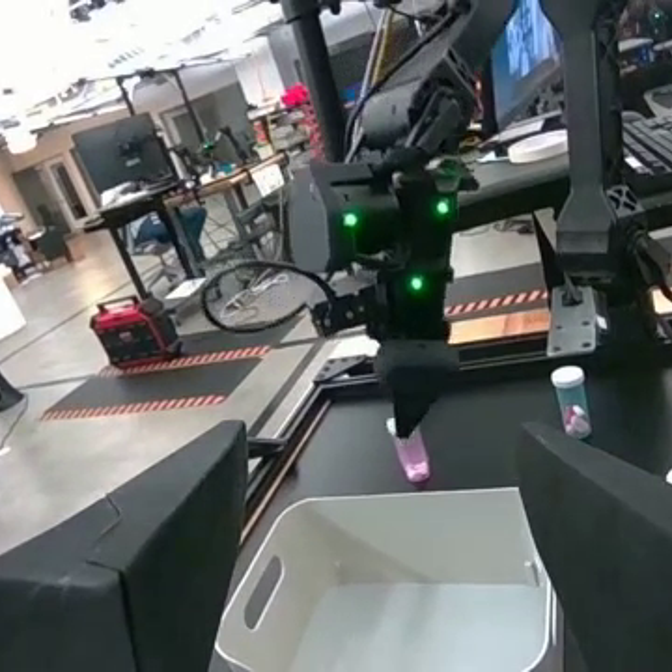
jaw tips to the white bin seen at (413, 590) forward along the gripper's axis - 25.8cm
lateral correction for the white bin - right
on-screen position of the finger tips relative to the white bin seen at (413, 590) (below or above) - above
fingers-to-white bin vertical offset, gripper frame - down by 26.8cm
